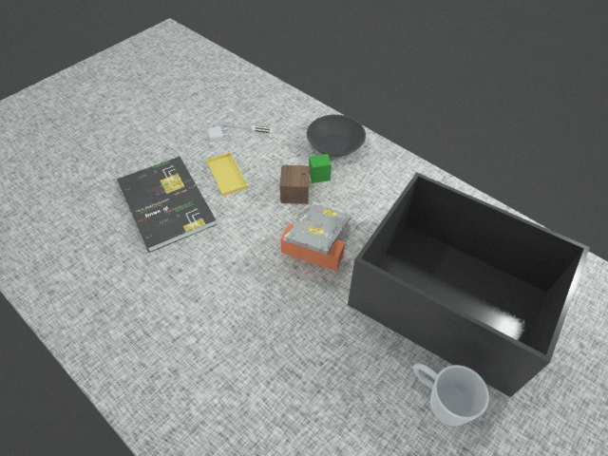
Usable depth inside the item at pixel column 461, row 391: 6.2 cm
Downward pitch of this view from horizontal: 53°
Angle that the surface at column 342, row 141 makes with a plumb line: 89°
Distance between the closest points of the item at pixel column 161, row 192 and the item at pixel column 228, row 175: 4.0 cm
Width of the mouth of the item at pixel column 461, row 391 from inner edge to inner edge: 7.3 cm
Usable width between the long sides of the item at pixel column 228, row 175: 5.4 cm
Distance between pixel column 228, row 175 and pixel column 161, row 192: 15.1 cm
